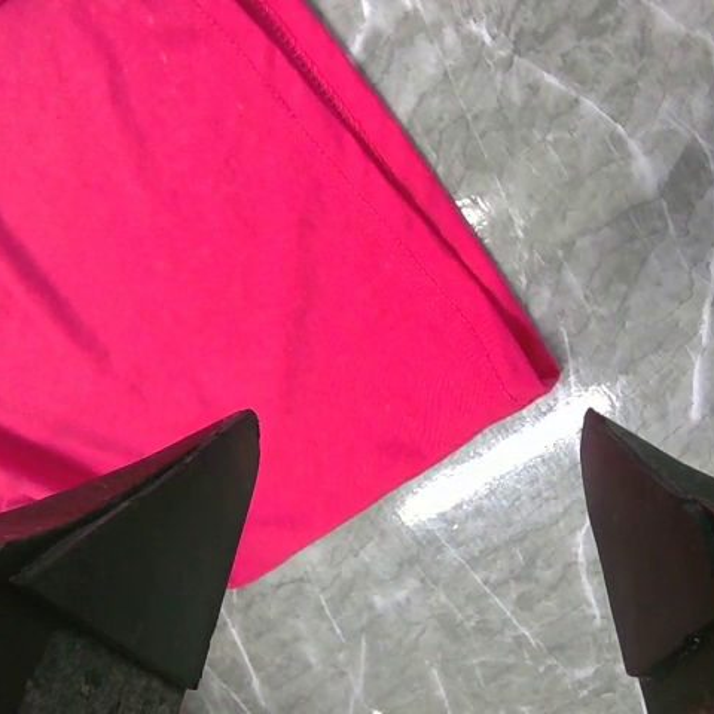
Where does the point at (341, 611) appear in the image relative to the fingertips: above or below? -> Below
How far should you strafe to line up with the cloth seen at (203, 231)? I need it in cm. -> 10.0 cm to the left
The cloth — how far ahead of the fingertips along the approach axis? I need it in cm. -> About 12.5 cm
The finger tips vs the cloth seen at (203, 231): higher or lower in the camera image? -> Lower
